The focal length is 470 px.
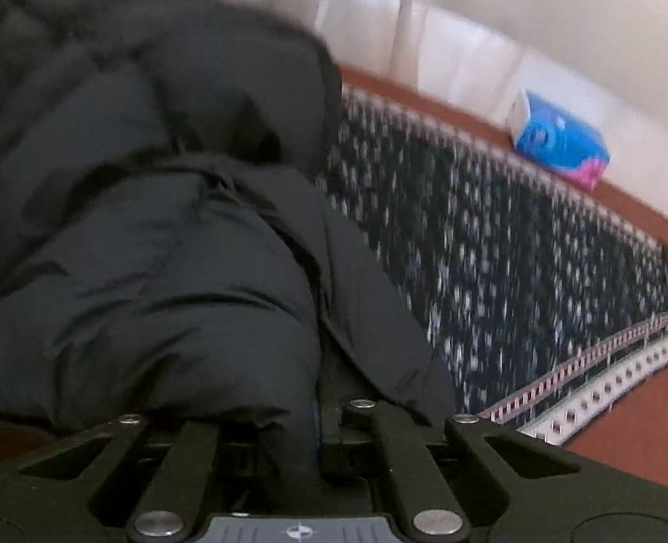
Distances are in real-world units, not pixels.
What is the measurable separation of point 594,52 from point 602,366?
1.186ft

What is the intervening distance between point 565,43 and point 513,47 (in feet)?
0.211

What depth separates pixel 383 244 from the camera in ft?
1.106

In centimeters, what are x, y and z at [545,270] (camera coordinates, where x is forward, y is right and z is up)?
(37.4, 18.0, 0.2)

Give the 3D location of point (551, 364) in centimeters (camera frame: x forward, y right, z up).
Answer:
(30.8, 15.6, -6.4)

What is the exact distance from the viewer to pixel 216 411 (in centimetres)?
8.9

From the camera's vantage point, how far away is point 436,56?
0.516 m

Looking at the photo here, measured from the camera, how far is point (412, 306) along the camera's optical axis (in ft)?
1.006

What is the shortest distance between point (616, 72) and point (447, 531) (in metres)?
0.578

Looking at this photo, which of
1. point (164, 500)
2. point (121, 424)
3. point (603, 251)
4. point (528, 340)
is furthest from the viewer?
point (603, 251)

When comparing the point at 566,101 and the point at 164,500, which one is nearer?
the point at 164,500

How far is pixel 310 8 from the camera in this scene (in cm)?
51.3

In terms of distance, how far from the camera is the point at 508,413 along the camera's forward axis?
271 mm

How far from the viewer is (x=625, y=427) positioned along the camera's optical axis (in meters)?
0.291

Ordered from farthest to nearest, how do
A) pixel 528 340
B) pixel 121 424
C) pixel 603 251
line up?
pixel 603 251 > pixel 528 340 > pixel 121 424

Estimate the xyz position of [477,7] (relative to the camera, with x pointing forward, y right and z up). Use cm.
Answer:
(46.1, 16.8, 29.9)

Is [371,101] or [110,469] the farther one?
[371,101]

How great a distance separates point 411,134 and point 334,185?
0.139m

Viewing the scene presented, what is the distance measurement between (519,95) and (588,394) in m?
0.371

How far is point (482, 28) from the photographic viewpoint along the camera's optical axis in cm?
47.6

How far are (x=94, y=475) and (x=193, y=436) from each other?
0.022 metres

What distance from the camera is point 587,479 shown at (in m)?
0.063
